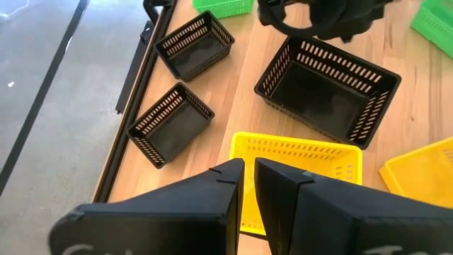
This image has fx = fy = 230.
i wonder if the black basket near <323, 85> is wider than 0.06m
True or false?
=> true
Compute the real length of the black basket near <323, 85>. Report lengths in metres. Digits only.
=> 0.160
